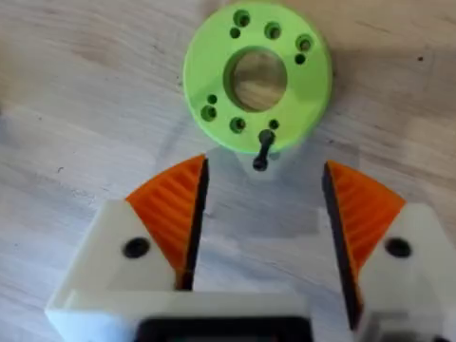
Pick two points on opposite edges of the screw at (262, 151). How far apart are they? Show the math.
Physical span ≈ 2.5 cm
Opposite edges: (258, 170), (268, 130)
Span in the image = √((268 − 258)² + (170 − 130)²) = 41 px
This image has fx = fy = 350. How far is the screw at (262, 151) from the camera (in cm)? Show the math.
Depth = focal length × physical span ÷ span in the image = 350 × 2.5 ÷ 41 = 21.3 cm
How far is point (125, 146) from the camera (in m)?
0.243
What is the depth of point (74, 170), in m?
0.252
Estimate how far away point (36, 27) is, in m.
0.235
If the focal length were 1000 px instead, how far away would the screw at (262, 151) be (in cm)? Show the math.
Depth = focal length × physical span ÷ span in the image = 1000 × 2.5 ÷ 41 = 61.0 cm
